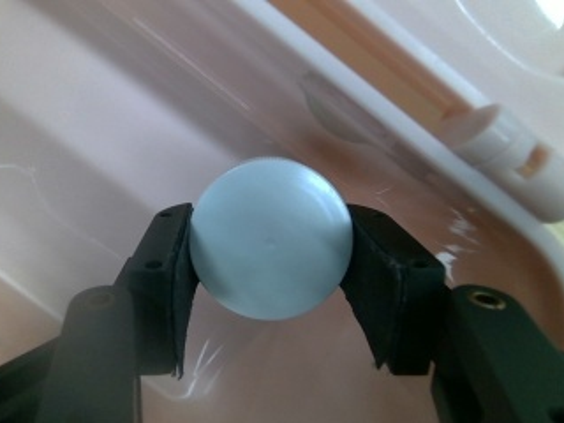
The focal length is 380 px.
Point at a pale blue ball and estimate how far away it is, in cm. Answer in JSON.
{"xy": [267, 238], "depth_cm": 8.9}
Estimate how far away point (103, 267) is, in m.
0.20
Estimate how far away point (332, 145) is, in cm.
17.7
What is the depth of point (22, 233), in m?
0.20
